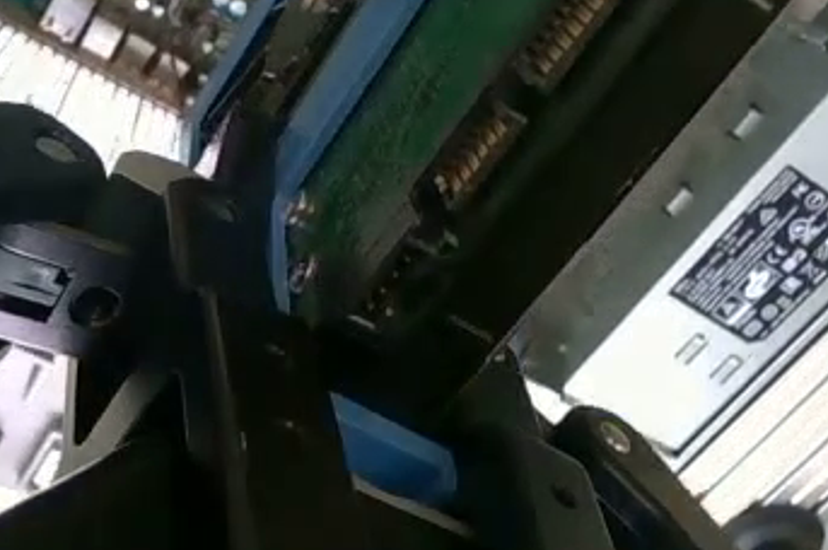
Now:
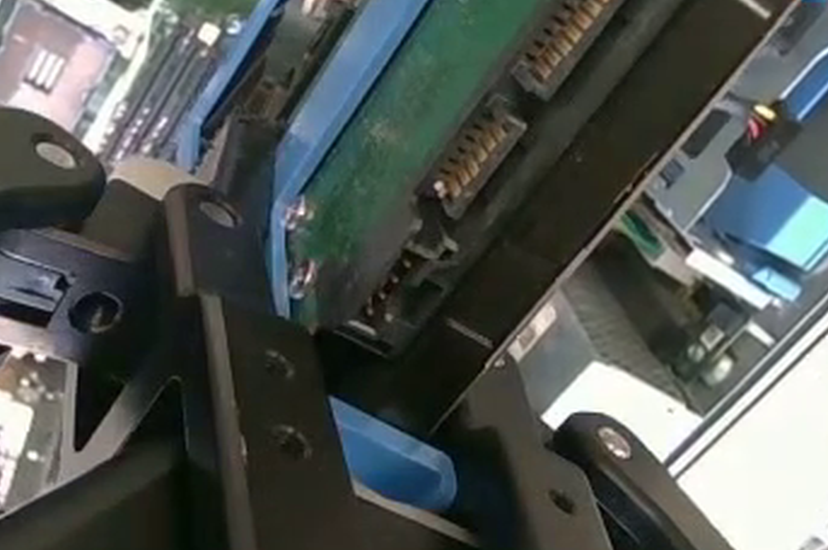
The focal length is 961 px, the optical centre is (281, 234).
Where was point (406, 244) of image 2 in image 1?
moved
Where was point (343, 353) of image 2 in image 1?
moved
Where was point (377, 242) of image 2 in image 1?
moved
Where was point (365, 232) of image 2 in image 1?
moved
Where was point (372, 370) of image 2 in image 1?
moved
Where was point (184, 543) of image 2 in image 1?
on the gripper
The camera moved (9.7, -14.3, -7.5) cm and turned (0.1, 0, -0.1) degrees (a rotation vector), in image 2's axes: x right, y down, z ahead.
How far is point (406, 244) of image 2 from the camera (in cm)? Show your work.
Same point in image 1: it moved, so can't triangulate
Depth by eye ≈ 10.6 cm
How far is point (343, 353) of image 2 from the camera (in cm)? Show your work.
Same point in image 1: it moved, so can't triangulate
Depth by eye ≈ 11.2 cm
